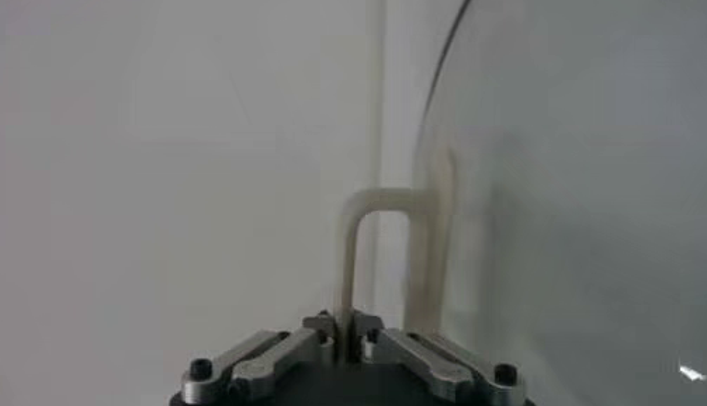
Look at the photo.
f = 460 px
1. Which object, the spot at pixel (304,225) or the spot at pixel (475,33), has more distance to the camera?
spot at pixel (304,225)
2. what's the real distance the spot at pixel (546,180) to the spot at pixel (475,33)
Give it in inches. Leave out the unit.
3.8
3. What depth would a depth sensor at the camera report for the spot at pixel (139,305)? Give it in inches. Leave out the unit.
18.8
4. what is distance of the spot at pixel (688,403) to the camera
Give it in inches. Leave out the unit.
4.4
